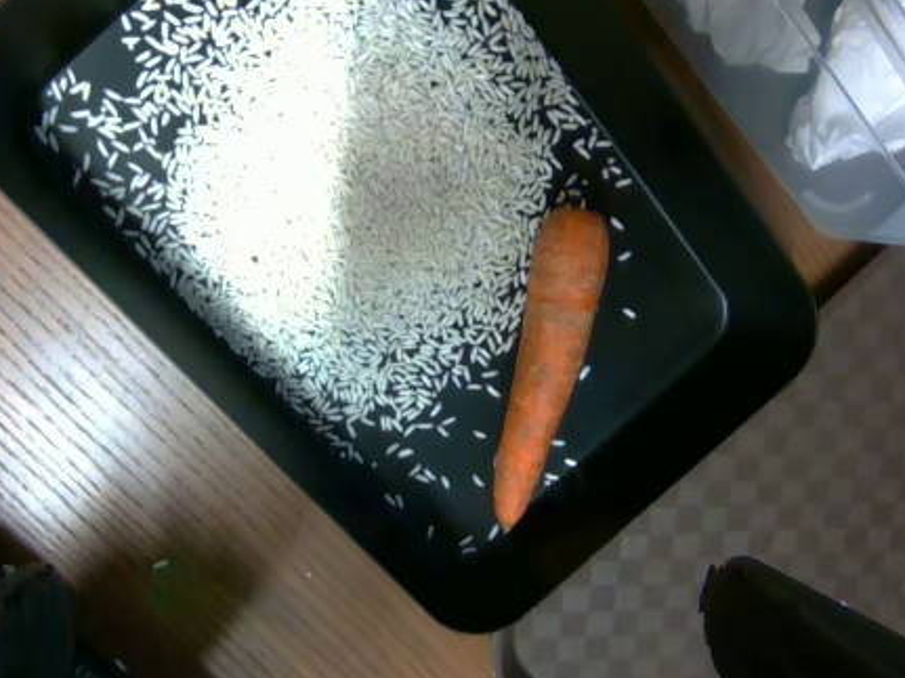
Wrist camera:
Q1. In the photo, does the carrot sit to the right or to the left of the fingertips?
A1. right

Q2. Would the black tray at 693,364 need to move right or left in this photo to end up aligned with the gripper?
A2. left

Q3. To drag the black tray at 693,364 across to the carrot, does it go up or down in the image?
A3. up

